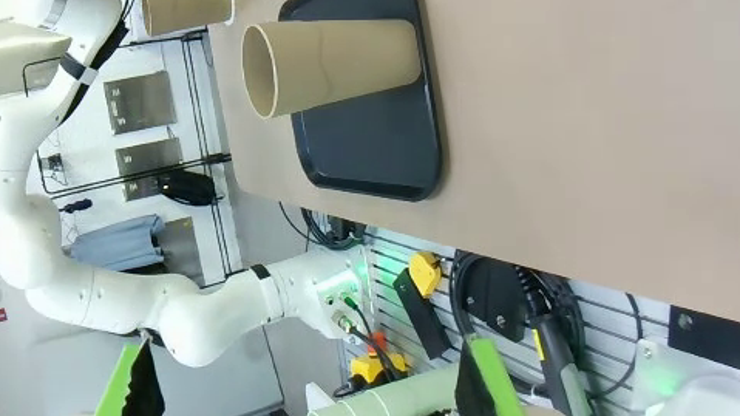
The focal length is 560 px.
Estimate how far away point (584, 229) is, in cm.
38.3
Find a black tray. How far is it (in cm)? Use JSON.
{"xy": [374, 144], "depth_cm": 64.4}
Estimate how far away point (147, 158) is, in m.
4.290
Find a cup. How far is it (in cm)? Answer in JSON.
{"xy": [302, 67], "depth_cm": 45.8}
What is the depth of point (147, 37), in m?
4.158
